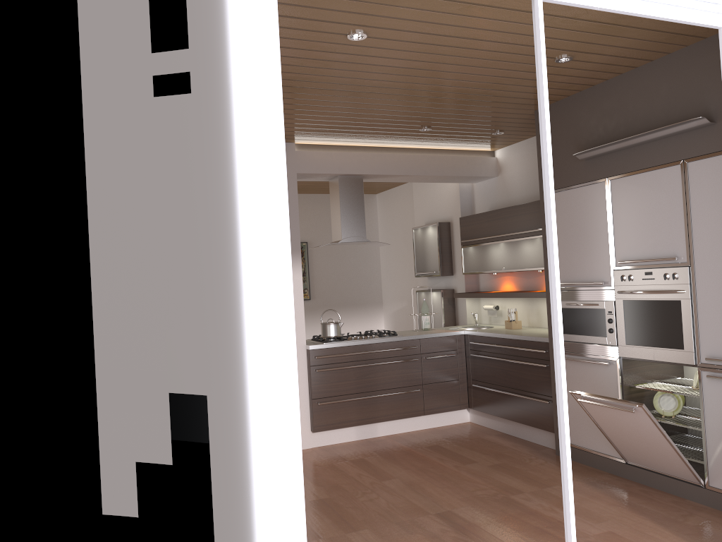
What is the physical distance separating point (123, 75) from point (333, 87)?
8.03ft

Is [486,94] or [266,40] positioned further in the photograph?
[486,94]

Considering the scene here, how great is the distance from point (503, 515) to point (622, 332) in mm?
1467

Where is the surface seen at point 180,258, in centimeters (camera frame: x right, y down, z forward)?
(-52, -4, 178)

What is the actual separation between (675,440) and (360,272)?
17.3 feet

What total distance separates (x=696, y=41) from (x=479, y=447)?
11.0 feet

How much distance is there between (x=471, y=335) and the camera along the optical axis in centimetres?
597

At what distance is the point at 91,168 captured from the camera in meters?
1.70

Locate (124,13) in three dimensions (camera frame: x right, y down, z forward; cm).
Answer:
(-66, -72, 175)

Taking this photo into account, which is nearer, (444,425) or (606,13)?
(606,13)

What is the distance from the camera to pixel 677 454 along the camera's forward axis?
3.66 m

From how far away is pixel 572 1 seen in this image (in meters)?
2.47

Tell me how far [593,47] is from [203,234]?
2794mm

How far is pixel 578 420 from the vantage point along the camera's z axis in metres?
4.65

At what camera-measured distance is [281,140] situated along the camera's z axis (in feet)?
6.38

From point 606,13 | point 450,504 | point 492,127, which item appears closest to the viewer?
point 606,13

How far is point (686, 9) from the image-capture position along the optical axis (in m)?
2.72

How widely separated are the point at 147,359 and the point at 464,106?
3.57 m

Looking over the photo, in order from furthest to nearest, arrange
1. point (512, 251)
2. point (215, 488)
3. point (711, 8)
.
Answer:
point (512, 251)
point (711, 8)
point (215, 488)

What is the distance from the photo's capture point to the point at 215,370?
1.81 m

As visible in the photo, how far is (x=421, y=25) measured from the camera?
314cm

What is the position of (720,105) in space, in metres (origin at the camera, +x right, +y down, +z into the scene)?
(2.01, -0.92, 3.49)
